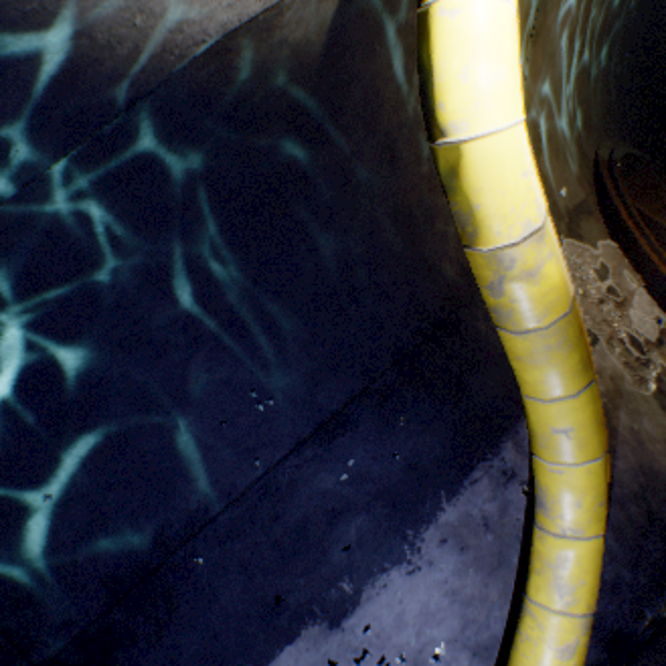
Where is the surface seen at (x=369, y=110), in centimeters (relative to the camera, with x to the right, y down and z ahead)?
(22, -132, 386)

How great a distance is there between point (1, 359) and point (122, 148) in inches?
49.5

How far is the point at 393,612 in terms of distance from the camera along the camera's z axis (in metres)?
4.18

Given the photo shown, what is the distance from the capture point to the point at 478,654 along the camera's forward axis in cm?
415

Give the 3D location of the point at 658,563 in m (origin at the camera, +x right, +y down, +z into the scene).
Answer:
(2.30, 1.62, 4.41)

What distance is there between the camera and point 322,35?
3350 millimetres

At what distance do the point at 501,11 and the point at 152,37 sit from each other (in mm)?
1358

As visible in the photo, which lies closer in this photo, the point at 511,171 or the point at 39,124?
the point at 39,124

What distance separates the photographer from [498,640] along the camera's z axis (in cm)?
415

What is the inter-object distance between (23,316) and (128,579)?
1804 mm

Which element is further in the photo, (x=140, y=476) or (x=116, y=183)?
(x=140, y=476)

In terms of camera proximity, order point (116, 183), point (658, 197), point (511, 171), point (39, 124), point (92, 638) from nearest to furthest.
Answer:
point (39, 124)
point (511, 171)
point (116, 183)
point (92, 638)
point (658, 197)

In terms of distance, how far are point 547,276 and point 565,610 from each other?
198 cm

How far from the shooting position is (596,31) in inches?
270

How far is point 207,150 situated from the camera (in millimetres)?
3316

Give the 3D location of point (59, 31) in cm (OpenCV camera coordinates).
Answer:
(-88, -97, 216)

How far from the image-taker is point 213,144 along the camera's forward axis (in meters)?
3.32

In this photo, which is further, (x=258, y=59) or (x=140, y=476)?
(x=140, y=476)

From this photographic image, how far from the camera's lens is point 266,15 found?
303 cm

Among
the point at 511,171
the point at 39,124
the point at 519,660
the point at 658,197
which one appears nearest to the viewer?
the point at 39,124

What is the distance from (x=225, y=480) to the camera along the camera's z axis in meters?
4.17

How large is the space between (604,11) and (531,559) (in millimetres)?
5936

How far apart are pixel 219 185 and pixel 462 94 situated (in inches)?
55.9
